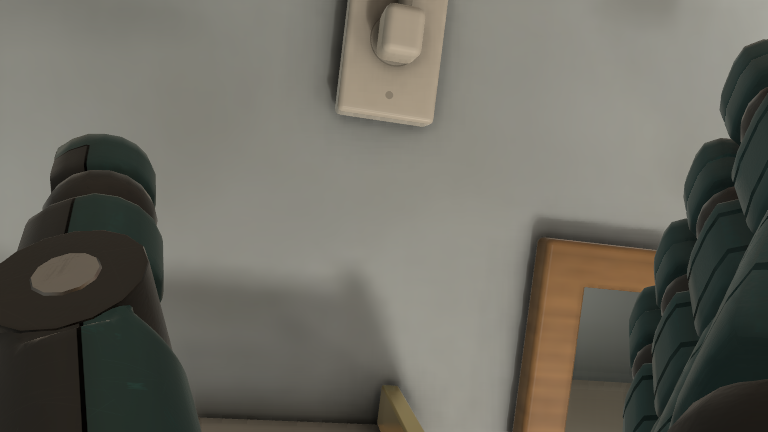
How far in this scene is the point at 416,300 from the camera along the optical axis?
0.43 m

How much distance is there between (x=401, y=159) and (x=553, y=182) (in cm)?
12.9

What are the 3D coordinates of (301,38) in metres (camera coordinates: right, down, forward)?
(-0.061, -0.131, 0.407)

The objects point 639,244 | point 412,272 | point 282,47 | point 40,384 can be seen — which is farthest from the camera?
point 639,244

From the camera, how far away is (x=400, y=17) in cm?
36.5

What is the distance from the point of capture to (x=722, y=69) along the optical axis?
474 millimetres

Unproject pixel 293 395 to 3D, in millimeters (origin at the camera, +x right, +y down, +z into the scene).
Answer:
(-69, 138, 421)

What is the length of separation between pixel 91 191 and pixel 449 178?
318 millimetres

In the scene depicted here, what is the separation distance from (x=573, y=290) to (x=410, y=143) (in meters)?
0.17

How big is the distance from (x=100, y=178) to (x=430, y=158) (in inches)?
12.06

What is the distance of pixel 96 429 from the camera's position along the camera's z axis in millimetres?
83

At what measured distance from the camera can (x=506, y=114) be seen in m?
0.44

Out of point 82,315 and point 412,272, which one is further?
point 412,272

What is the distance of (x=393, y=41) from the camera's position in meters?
0.36

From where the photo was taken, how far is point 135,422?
8.6 centimetres

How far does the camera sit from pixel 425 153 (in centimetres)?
42.9

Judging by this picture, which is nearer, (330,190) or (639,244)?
(330,190)

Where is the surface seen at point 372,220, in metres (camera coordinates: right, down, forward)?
(-0.009, 0.003, 0.425)

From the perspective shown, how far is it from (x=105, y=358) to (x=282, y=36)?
1.141 ft

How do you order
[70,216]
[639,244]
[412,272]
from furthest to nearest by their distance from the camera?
[639,244], [412,272], [70,216]

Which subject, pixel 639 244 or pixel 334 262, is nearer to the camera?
pixel 334 262

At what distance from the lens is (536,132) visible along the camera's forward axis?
0.45 m

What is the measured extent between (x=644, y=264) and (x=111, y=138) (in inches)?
16.15
